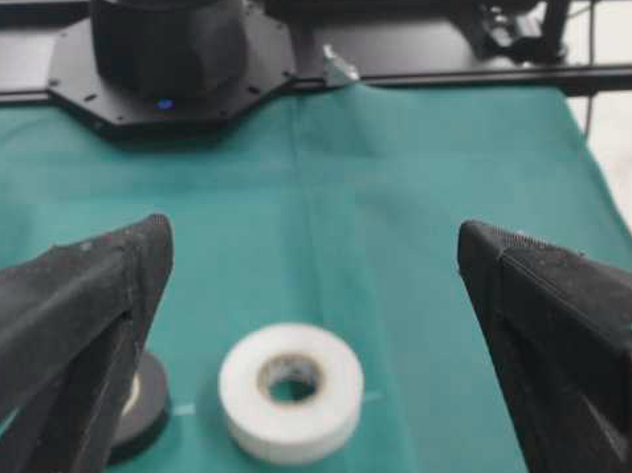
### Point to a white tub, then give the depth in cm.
not in view

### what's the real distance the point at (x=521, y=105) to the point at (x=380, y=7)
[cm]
21

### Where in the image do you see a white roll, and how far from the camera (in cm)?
(x=292, y=390), 48 cm

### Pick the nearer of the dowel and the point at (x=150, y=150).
not visible

